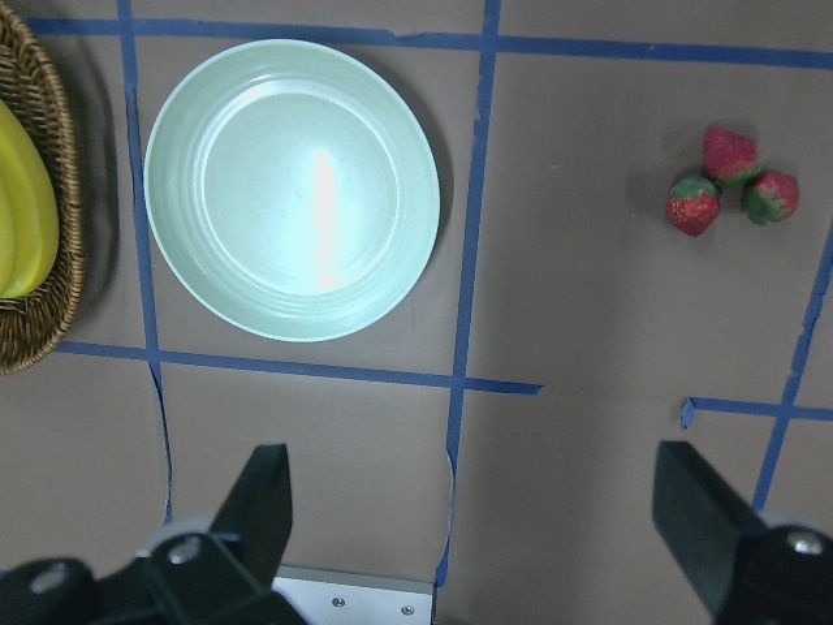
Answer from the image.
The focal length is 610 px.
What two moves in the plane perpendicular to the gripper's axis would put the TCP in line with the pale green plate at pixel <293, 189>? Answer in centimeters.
10.9 cm left and 6.6 cm up.
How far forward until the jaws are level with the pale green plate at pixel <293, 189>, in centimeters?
27.6 cm.
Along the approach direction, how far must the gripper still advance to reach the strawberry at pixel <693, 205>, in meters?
0.237 m.
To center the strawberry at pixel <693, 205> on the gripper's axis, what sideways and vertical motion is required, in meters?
0.148 m right and 0.057 m up.
